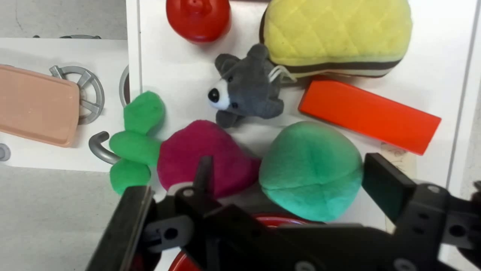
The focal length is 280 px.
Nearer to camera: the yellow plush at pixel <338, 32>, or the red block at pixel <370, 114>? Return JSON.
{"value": "yellow plush"}
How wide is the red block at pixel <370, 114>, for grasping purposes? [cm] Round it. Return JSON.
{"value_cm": 3}
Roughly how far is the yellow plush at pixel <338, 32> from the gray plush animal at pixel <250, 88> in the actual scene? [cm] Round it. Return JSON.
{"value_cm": 6}
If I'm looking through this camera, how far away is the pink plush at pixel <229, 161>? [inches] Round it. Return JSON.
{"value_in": 7}
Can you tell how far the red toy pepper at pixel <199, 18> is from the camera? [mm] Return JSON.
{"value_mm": 163}
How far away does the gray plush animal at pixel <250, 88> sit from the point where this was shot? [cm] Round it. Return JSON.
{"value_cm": 16}
